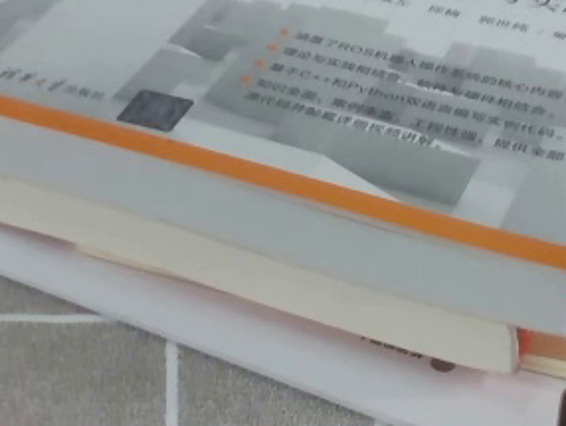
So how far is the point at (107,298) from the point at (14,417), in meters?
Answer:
0.038m
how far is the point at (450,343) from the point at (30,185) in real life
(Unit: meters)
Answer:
0.108m
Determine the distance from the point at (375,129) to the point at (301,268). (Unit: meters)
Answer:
0.036m
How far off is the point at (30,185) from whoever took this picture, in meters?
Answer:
0.292m
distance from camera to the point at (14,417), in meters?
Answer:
0.271m
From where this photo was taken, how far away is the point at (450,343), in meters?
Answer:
0.259m
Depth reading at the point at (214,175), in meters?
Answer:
0.262m
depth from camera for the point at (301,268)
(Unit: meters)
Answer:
0.266m
